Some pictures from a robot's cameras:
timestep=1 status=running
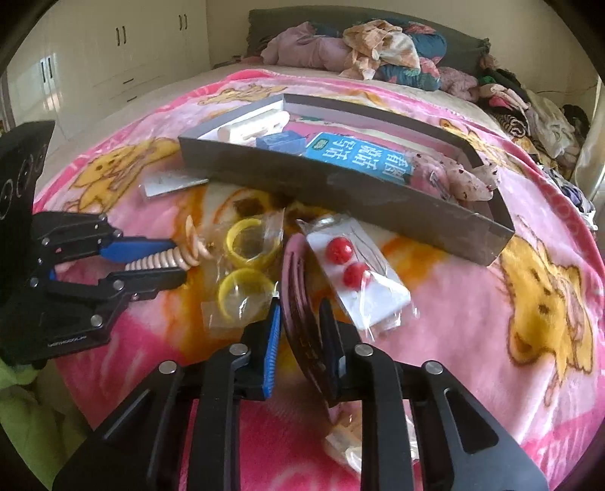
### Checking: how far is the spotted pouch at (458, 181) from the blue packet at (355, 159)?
109 mm.

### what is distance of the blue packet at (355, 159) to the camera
227 mm.

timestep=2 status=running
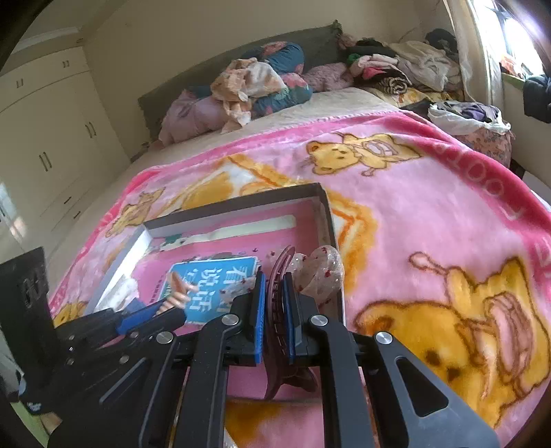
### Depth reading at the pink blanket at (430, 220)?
188 mm.

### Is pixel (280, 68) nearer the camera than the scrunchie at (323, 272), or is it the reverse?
The scrunchie at (323, 272).

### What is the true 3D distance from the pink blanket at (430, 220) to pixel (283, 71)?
1175 mm.

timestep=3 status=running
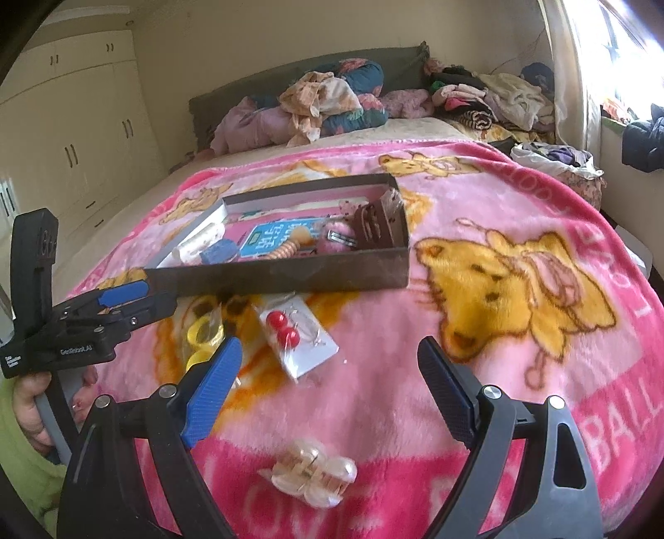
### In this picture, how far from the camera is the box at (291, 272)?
215 mm.

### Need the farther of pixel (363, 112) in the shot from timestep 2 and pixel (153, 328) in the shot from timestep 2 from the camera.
Pixel (363, 112) in the shot from timestep 2.

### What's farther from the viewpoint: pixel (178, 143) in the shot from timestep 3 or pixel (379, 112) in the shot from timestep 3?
Pixel (178, 143) in the shot from timestep 3.

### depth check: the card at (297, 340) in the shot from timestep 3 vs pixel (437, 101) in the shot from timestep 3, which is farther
Pixel (437, 101) in the shot from timestep 3.

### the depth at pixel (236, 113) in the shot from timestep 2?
936 mm.

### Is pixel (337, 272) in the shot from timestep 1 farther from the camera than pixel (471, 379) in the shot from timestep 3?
Yes.

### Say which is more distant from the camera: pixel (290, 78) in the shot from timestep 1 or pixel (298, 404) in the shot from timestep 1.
Pixel (290, 78) in the shot from timestep 1.

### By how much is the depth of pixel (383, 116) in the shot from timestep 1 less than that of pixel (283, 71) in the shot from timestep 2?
675 mm.

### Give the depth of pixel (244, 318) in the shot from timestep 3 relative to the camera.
221 mm.

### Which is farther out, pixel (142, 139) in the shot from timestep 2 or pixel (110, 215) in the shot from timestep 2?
Pixel (142, 139) in the shot from timestep 2.

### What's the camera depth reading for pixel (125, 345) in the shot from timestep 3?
218 mm.

